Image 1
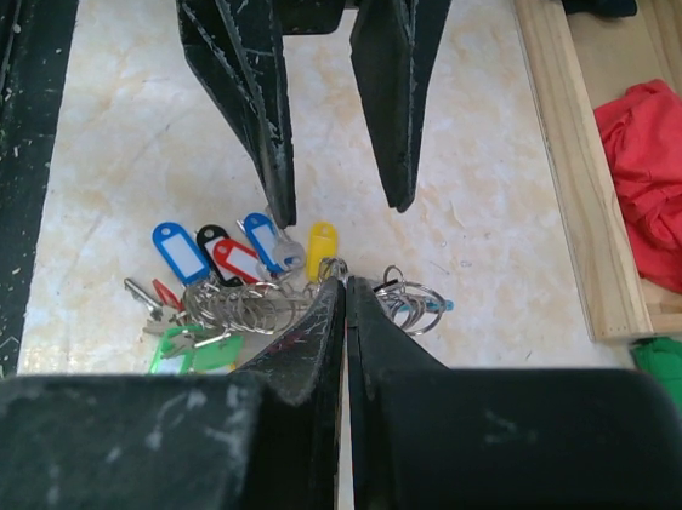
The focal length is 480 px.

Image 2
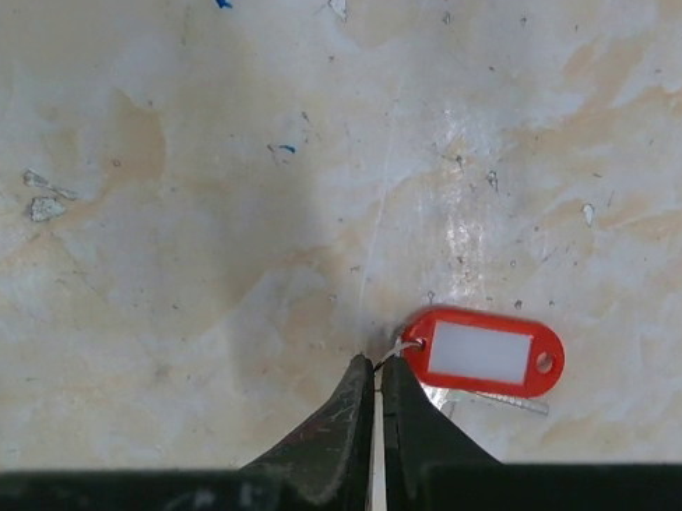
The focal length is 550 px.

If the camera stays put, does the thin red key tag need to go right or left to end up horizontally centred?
left

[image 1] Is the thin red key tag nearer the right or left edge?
left

